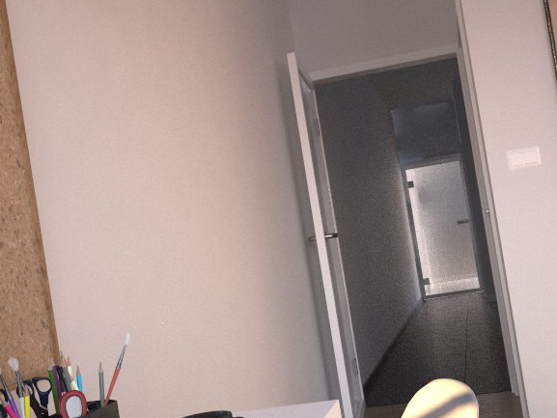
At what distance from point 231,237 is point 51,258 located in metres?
1.43

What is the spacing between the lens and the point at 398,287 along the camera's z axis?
955cm

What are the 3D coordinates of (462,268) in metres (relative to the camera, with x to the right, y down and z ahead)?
(2.79, 0.91, 12.89)

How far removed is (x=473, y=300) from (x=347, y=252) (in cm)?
591

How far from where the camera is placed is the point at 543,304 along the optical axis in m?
3.65

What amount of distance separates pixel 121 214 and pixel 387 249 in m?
7.00

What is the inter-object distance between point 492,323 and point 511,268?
513cm

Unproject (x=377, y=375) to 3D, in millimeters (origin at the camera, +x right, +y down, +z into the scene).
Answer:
(765, 1277, 6523)

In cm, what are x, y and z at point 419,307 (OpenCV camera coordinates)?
(197, 137, 1185)

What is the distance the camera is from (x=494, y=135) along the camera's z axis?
12.2ft

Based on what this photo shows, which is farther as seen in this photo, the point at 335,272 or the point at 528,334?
the point at 335,272

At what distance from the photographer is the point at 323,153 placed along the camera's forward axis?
17.6 feet

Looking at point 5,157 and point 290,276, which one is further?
point 290,276

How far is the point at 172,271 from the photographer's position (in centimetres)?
256

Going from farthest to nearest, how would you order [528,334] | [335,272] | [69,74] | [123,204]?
[335,272] > [528,334] > [123,204] > [69,74]

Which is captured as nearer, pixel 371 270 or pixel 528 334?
pixel 528 334

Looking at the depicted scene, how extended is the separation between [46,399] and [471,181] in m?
10.2

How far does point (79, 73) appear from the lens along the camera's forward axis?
2.16 metres

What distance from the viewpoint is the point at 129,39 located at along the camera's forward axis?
2.55 m

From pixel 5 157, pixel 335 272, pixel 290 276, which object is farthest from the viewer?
pixel 335 272

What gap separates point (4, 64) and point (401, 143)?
460 inches

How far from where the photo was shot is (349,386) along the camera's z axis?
4.63 m

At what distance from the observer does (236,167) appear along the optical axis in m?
3.49
